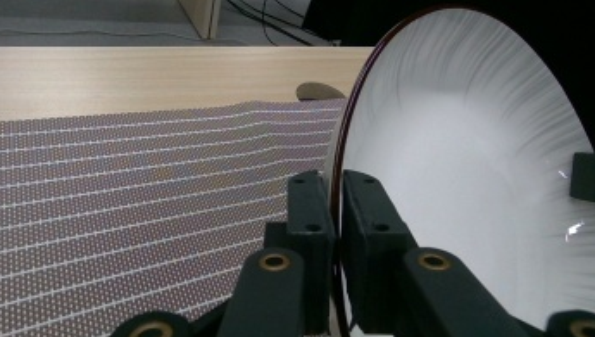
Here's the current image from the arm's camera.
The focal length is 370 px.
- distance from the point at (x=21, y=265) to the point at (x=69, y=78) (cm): 14
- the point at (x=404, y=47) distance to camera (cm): 15
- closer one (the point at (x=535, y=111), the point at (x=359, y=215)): point at (x=359, y=215)
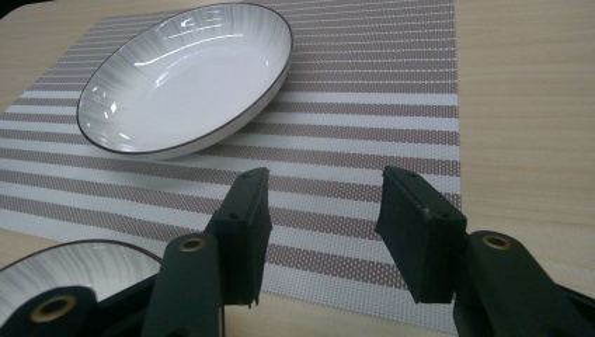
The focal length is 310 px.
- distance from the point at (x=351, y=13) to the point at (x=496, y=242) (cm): 28
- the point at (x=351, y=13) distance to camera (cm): 29
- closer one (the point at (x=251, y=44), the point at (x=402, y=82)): point at (x=402, y=82)
